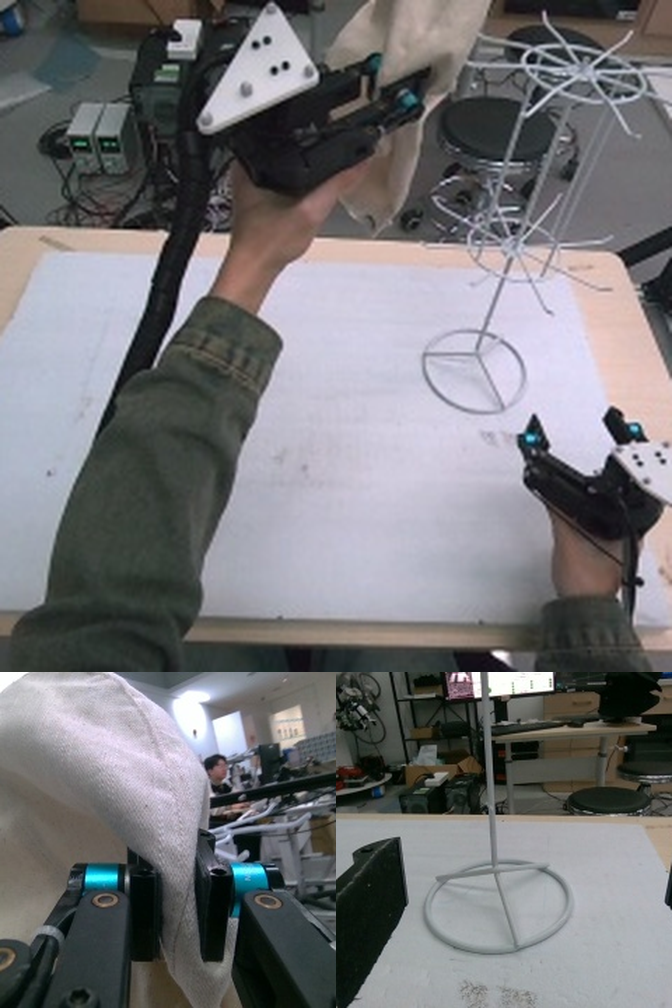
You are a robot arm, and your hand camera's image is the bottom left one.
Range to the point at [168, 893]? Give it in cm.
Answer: 8.9 centimetres.
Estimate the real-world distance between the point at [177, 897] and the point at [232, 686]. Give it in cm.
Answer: 597.5 centimetres.
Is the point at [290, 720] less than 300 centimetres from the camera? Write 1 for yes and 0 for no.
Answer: 0
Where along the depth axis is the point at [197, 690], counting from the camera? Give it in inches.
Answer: 214.9 inches.
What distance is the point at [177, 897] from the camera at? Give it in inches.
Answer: 3.5 inches.
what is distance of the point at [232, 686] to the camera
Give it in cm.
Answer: 532.8 centimetres.
